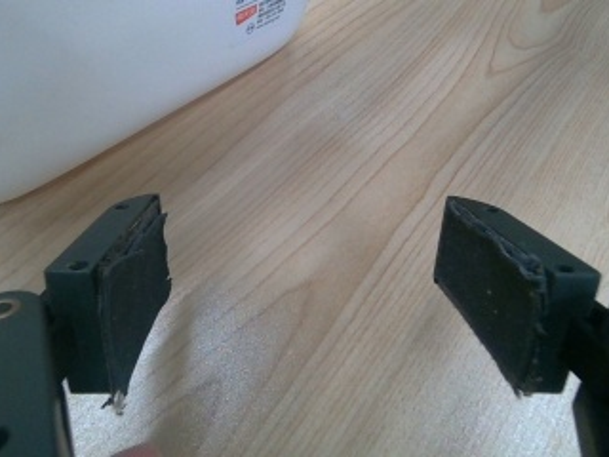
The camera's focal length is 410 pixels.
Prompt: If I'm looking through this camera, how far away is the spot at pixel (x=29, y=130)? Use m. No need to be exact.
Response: 0.11 meters

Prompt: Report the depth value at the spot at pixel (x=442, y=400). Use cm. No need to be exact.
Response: 12 centimeters

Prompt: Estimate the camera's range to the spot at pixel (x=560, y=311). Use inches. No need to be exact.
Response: 3 inches

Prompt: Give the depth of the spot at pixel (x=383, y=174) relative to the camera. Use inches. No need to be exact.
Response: 6 inches

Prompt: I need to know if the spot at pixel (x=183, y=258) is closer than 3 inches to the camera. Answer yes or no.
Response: no

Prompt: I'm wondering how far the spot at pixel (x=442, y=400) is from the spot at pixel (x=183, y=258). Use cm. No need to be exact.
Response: 9 centimeters

